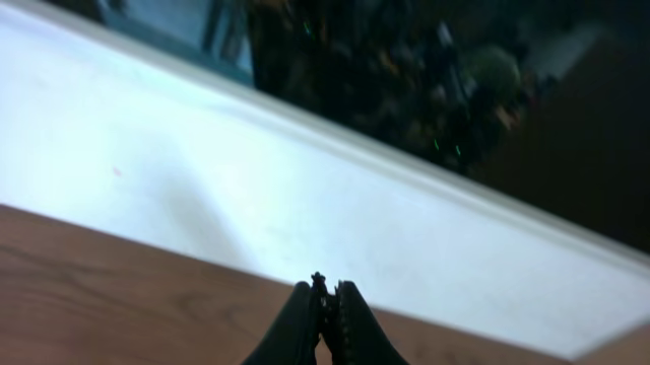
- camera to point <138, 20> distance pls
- The estimated depth of point <138, 20> from the camera is 539mm.
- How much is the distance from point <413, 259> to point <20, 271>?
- The Euclidean distance from point <413, 259> to point <20, 271> measures 703mm.
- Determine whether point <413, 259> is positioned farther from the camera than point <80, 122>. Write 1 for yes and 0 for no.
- 1
